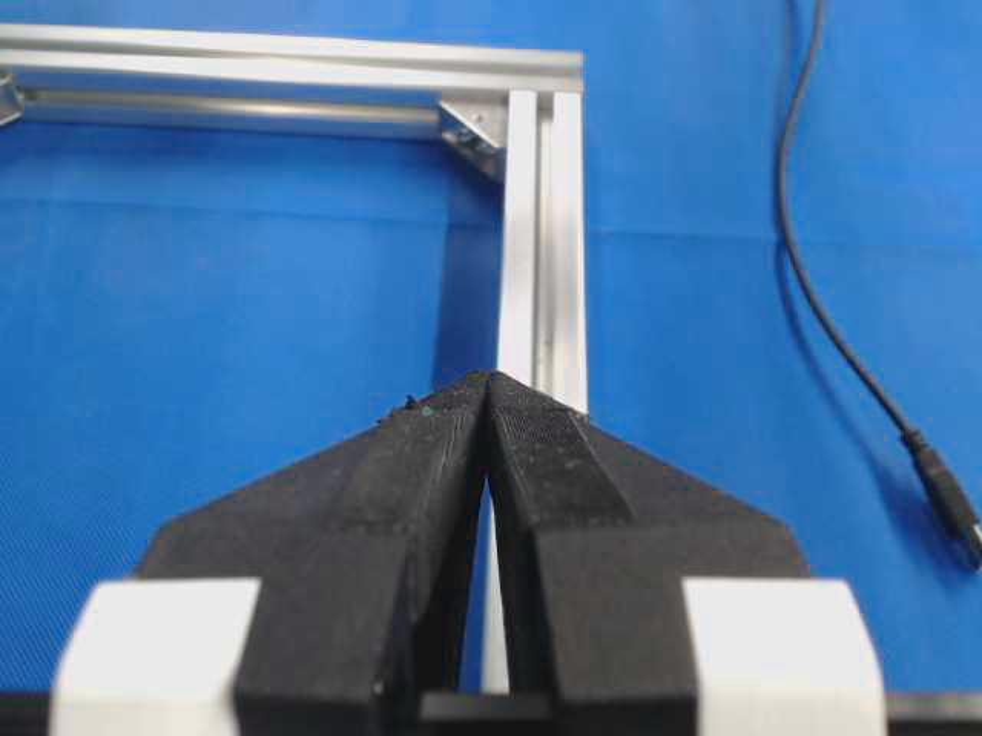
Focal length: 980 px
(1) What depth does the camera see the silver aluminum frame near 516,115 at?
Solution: about 409 mm
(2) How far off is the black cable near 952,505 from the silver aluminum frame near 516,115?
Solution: about 224 mm
